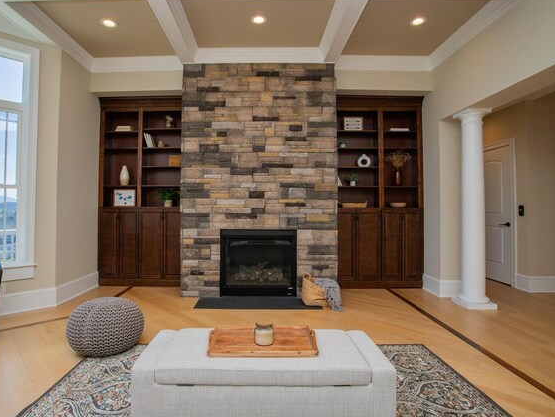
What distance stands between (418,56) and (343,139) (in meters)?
1.46

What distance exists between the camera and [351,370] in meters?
1.44

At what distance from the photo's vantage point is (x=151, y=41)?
12.1 ft

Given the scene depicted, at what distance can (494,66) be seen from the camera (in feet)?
10.5

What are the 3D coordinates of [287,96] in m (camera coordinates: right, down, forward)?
(0.12, -1.47, 4.00)

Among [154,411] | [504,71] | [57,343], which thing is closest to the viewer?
[154,411]

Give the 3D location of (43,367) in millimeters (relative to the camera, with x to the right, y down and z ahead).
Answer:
(-1685, 1141, 2109)

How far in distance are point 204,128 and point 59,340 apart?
2.76 metres

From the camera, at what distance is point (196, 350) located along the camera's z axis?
62.0 inches

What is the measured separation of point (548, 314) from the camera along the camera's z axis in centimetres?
348

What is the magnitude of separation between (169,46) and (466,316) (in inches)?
185

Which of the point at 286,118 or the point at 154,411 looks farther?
the point at 286,118

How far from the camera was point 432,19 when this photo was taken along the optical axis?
11.2ft

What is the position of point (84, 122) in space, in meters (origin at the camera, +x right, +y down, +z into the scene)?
(-2.64, -1.18, 4.01)

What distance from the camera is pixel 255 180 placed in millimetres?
3953

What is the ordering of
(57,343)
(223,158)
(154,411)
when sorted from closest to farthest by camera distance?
(154,411)
(57,343)
(223,158)

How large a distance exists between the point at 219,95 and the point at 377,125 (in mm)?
2401

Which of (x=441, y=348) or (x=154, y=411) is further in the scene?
(x=441, y=348)

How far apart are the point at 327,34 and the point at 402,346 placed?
3.33m

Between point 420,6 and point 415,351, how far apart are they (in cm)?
329

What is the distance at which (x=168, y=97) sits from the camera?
4.42 meters

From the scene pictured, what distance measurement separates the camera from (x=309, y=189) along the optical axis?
157 inches

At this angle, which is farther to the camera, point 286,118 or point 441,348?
point 286,118
